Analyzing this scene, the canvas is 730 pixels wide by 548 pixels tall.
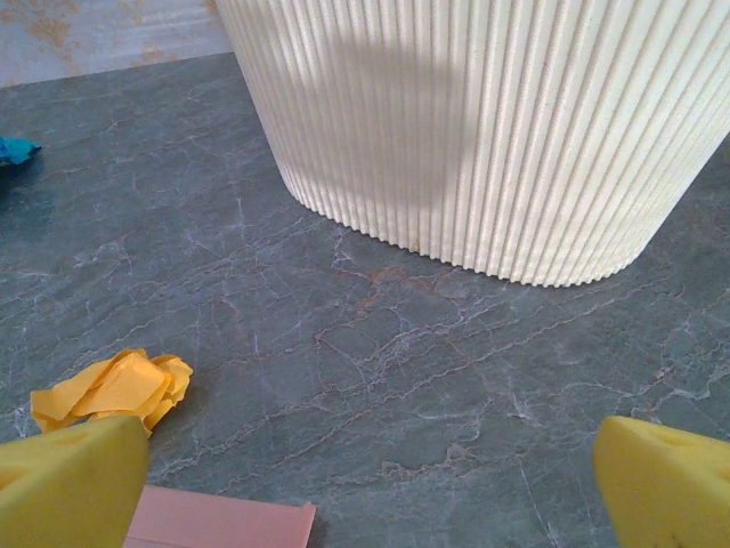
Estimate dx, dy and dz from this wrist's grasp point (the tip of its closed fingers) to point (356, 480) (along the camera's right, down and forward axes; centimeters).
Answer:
(-0.5, 3.5, 5.5)

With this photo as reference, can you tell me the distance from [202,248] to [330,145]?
0.09 meters

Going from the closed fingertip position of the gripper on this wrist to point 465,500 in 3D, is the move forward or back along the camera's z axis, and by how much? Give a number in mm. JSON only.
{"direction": "forward", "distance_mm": 48}

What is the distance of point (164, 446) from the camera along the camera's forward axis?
6.29 inches

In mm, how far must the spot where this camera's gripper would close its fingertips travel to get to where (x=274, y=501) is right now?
74

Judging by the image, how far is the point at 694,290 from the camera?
0.606ft

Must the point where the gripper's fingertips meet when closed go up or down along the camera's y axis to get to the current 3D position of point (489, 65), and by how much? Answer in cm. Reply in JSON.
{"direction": "up", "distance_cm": 9.1}

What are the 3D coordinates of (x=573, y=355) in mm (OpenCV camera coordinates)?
(78, 33, 170)

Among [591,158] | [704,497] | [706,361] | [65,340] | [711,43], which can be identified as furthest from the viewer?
[65,340]

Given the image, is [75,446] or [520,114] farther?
[520,114]

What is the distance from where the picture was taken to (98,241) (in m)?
0.23

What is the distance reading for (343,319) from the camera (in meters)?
0.19

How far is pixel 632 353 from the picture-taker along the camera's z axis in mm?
169

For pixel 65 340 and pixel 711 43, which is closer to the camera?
pixel 711 43

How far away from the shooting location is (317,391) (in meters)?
0.17

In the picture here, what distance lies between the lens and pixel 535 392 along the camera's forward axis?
0.533 ft

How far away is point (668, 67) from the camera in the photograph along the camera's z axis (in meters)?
0.11

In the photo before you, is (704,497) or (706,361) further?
(706,361)

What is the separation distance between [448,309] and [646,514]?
0.12m

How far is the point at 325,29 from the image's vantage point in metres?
0.14

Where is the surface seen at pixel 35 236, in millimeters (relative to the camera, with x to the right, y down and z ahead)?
(-179, -18, 237)

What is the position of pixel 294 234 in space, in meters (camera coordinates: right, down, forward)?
(-0.037, -0.018, 0.223)

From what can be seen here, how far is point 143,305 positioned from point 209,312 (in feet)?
0.11

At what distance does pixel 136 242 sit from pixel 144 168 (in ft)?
0.21

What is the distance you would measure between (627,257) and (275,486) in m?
0.17

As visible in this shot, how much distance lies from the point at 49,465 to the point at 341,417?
0.10m

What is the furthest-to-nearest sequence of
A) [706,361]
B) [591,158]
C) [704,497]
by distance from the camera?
1. [706,361]
2. [591,158]
3. [704,497]
